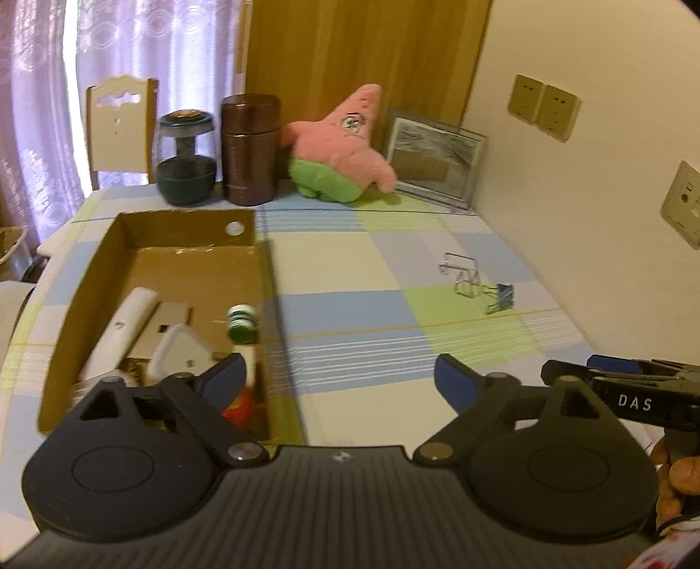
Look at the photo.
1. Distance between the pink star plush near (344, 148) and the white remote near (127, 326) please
43.9 cm
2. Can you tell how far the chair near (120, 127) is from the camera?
92.9 cm
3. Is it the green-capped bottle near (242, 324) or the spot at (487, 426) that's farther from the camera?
the green-capped bottle near (242, 324)
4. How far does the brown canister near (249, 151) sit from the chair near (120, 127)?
86.6 cm
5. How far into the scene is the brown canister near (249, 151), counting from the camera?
51.7 cm
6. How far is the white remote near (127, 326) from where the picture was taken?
30.1 cm
